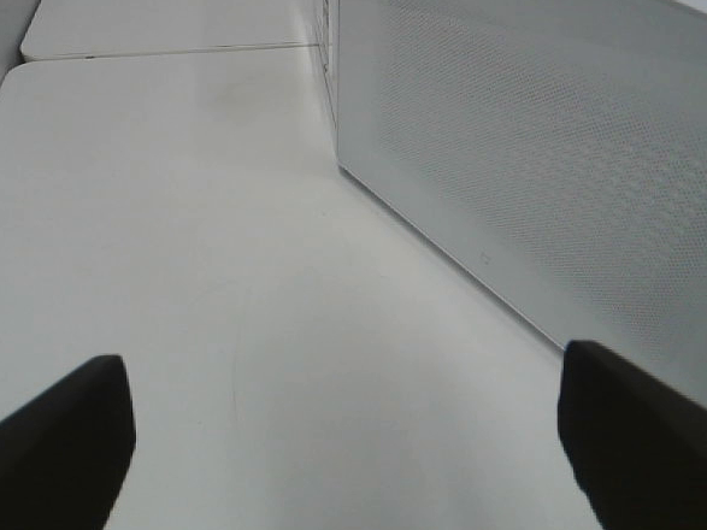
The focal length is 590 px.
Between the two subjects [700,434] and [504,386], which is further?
[504,386]

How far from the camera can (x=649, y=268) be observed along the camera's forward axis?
1.078 feet

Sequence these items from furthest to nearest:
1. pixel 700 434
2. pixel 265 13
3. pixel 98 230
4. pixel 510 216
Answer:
pixel 265 13, pixel 98 230, pixel 510 216, pixel 700 434

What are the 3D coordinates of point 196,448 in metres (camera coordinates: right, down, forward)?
(-0.098, 0.114, 0.379)

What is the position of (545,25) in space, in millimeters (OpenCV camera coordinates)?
(99, -124, 306)

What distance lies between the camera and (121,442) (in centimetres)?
11.6

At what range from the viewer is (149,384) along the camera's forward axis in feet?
1.333

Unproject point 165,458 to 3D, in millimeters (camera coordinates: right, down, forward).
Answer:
(-116, 119, 374)

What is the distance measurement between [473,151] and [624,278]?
12.2cm

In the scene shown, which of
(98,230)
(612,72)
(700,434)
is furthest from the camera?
(98,230)

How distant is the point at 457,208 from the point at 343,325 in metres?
0.120

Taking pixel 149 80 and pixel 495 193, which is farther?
pixel 149 80

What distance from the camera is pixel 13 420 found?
9.2 centimetres

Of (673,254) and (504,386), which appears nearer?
(673,254)

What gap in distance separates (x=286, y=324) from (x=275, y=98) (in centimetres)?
29.4

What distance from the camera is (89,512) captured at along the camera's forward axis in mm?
104

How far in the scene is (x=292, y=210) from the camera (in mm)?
518

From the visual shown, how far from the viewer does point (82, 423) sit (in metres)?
0.100

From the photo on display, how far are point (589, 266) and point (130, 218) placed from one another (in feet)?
1.201

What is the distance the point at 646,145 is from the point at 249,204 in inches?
12.92

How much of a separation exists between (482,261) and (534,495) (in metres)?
0.161

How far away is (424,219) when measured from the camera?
1.582 feet

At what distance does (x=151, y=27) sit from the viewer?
72.1cm
